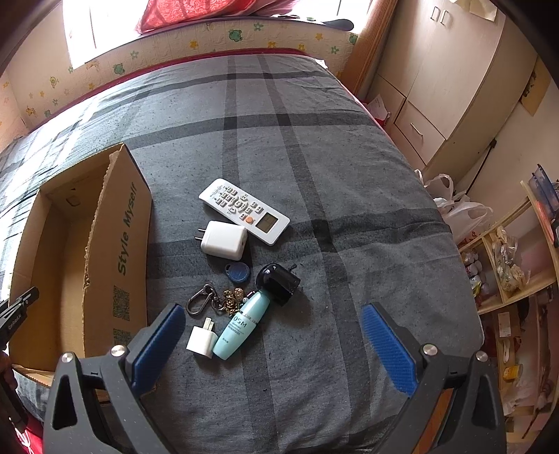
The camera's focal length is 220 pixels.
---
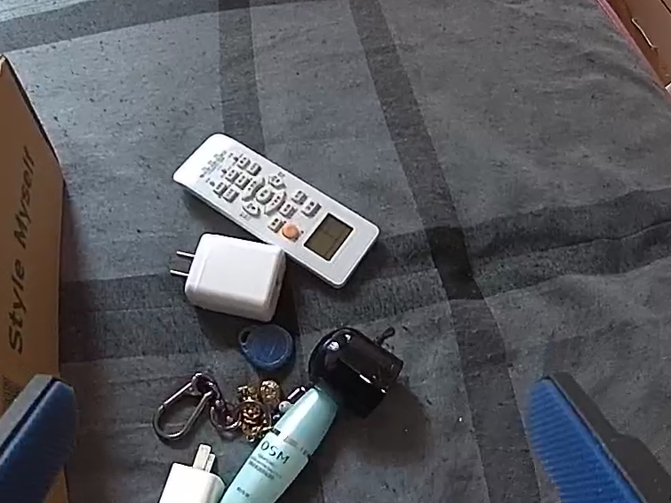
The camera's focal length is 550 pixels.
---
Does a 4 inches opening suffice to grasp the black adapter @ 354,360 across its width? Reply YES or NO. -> YES
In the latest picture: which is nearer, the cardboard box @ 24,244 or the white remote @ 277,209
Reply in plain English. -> The closer one is the cardboard box.
